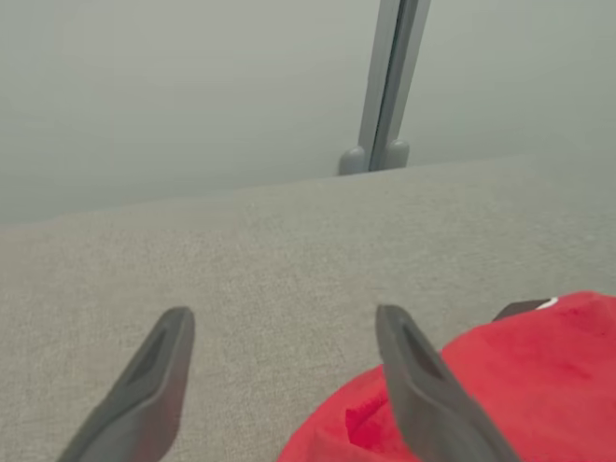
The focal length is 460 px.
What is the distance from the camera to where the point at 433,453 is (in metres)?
0.075

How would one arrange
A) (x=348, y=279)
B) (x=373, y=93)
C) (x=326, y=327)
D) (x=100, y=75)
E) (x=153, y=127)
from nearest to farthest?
(x=326, y=327), (x=348, y=279), (x=100, y=75), (x=153, y=127), (x=373, y=93)

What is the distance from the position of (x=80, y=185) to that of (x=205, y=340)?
431 millimetres

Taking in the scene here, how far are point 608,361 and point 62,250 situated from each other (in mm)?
312

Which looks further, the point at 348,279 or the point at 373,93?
the point at 373,93

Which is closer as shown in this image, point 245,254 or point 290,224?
point 245,254

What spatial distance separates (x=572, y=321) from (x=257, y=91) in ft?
1.589

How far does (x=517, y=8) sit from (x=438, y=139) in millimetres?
199

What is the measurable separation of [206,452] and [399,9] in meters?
0.601

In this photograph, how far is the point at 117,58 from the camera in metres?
0.517

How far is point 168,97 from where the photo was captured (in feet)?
1.840

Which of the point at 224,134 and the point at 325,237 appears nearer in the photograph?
the point at 325,237

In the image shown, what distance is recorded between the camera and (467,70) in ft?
2.272

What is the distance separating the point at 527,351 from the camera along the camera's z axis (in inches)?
7.61

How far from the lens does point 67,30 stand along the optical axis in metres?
0.485

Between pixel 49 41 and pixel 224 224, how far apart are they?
325 mm

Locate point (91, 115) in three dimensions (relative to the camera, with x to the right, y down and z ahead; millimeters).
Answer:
(-252, -134, 538)

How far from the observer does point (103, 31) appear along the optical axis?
0.498m

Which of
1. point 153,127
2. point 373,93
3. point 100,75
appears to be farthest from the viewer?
point 373,93

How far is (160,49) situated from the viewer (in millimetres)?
530

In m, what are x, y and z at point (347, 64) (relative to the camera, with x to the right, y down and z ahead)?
(0.051, -0.215, 0.625)

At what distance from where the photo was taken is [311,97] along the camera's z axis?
63.0 centimetres

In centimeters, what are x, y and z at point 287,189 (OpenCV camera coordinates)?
(-1.7, -3.2, 36.7)
